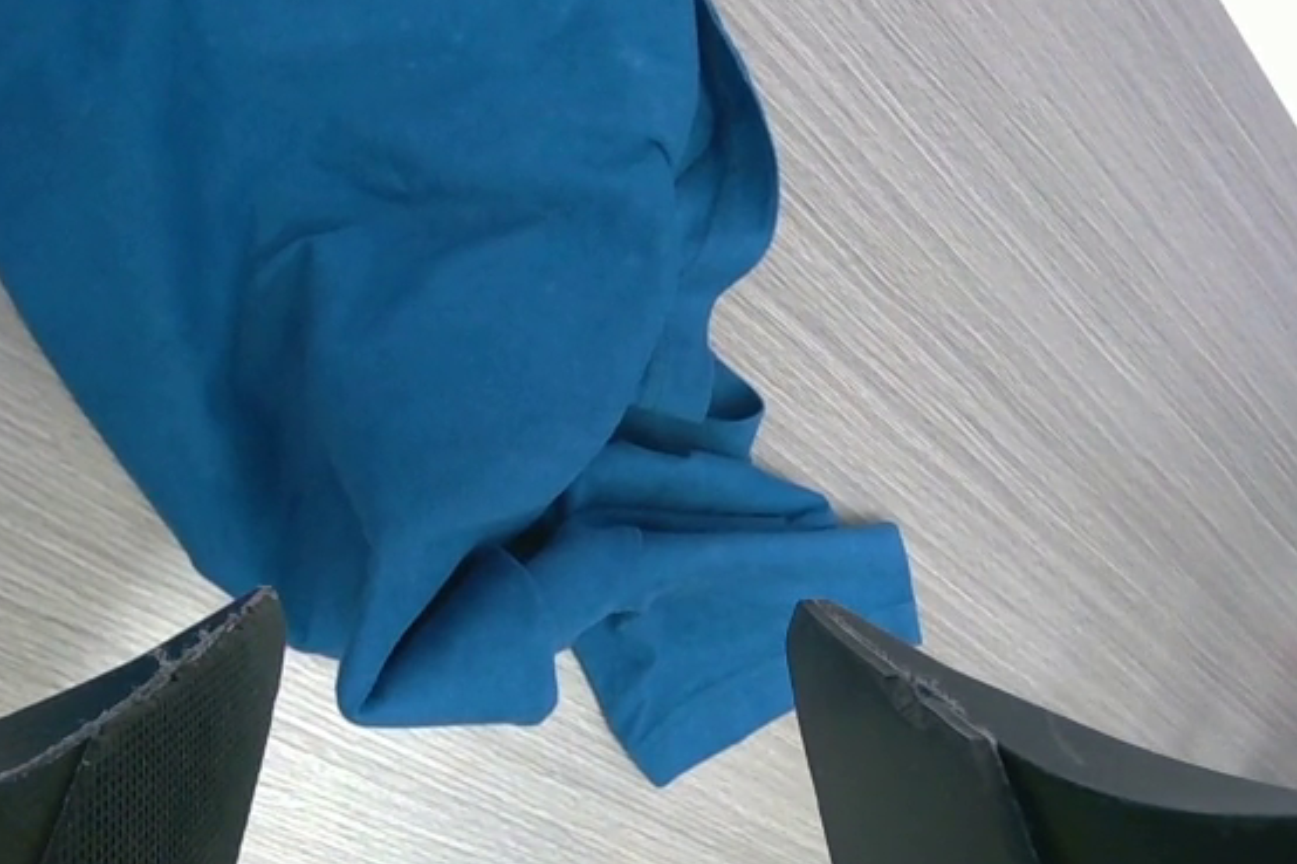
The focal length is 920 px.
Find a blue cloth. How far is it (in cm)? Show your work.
Location: (366, 221)
Opposite edges: (101, 432), (745, 76)
Size in the image = √((745 - 101)² + (432 - 76)²) = 736 px
True size ≈ 25.3 cm
Distance from the camera = focal length × true size / size in the image = 920 × 25.3 / 736 = 31.6 cm
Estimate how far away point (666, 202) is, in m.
0.305
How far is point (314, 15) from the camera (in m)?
0.280
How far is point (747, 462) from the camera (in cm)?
36.8
